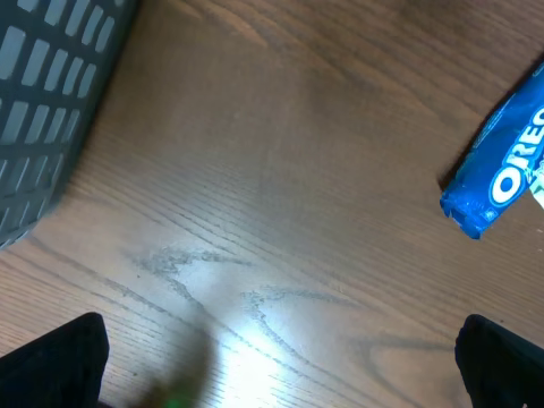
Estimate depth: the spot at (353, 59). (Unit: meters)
Roughly 0.314 meters

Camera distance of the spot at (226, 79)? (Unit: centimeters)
Roughly 31.9 centimeters

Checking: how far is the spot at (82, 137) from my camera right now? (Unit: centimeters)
Roughly 31.5 centimeters

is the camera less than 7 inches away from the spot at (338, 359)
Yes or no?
No

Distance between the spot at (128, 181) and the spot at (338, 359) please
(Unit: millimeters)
Roughly 258 millimeters

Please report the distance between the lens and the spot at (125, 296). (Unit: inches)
Roughly 13.7 inches

